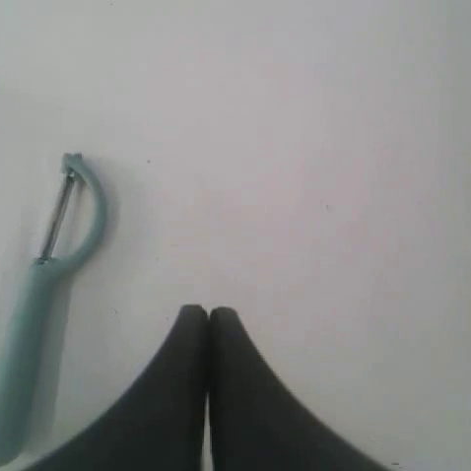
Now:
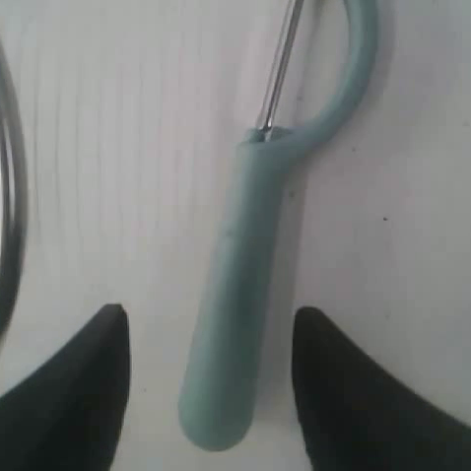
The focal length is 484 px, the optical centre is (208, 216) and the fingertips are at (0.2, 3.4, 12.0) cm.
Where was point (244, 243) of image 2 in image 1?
[27, 323]
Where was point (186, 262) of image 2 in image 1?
out of view
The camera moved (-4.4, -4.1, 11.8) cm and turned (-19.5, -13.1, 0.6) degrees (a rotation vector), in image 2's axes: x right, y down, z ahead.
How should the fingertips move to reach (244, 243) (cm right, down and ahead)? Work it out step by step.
In image 1: (27, 323)
Lens distortion: small
Without the rotation = (27, 323) rotated by (19.5, 13.1, -0.6) degrees = (148, 156)
Parallax in x = 148 − 244 = -96 px
Pixels from centre = 148 − 208 = -60 px
Depth = (focal length × move right − pixels from centre × move ahead) ÷ parallax = (484 × (-4.4) − (-60) × 11.8) ÷ (-96) = (-2129.6 − (-708)) ÷ (-96) = -1421.6 ÷ (-96) = 14.8 cm
Right of the camera = (x − centre x) × depth ÷ focal length = (244 − 208) × 14.8 ÷ 484 = 1.1 cm
Down from the camera = (y − centre y) × depth ÷ focal length = (243 − 216) × 14.8 ÷ 484 = 0.8 cm
Offset = (right, down, depth) − fingertips = (1.1, 0.8, 14.8) − (0.2, 3.4, 12.0) = (0.9, -2.6, 2.8) cm
Between the fingers? no
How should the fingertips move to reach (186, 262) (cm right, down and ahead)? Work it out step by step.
In image 1: out of view, so can't triangulate
Depth by eye ≈ 16.3 cm
Right of the camera = (x − centre x) × depth ÷ focal length = (186 − 208) × 16.3 ÷ 484 = -0.7 cm
Down from the camera = (y − centre y) × depth ÷ focal length = (262 − 216) × 16.3 ÷ 484 = 1.5 cm
Offset = (right, down, depth) − fingertips = (-0.7, 1.5, 16.3) − (0.2, 3.4, 12.0) = (-0.9, -1.9, 4.3) cm
Between the fingers? no
